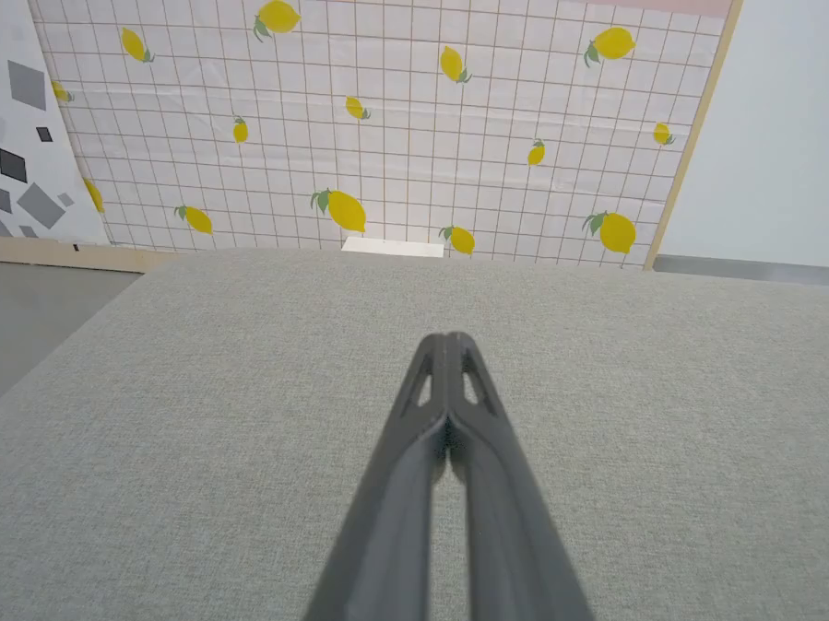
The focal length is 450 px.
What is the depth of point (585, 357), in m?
0.344
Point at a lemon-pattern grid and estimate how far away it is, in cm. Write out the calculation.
Pixel: (469, 125)
Edge pixels: (63, 114), (687, 137)
Size in the image = sqrt((687 - 63)^2 + (137 - 114)^2) = 624 px
Physical size ≈ 126.5 cm
Depth = focal length * physical size / size in the image = 450 * 126.5 / 624 = 91.2 cm
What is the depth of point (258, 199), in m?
0.987
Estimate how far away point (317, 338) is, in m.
0.353
